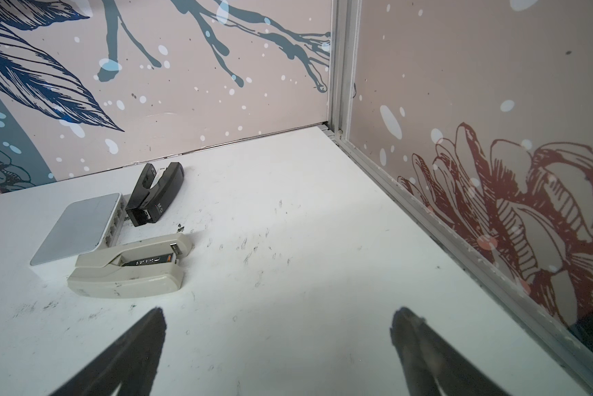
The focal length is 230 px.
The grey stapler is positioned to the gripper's left.
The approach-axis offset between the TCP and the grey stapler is 0.095 metres.
